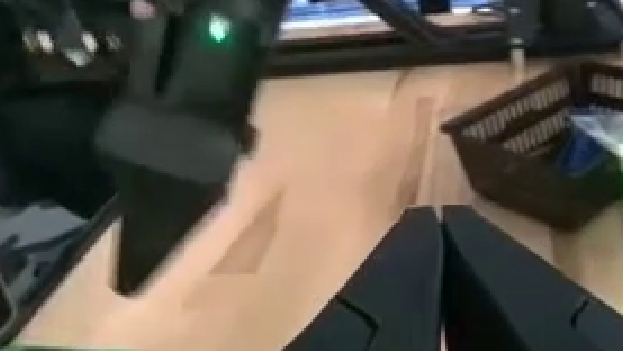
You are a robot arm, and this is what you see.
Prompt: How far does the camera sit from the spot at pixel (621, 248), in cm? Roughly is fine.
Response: I'd say 42cm.

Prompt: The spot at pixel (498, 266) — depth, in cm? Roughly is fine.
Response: Roughly 8cm.

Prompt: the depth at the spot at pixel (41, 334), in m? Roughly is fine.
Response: Looks like 0.46m.

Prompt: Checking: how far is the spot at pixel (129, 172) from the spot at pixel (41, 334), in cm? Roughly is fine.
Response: Estimated: 22cm.

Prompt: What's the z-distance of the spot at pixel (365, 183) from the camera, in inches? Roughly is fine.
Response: Around 22in.

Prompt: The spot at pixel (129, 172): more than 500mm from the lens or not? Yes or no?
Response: no

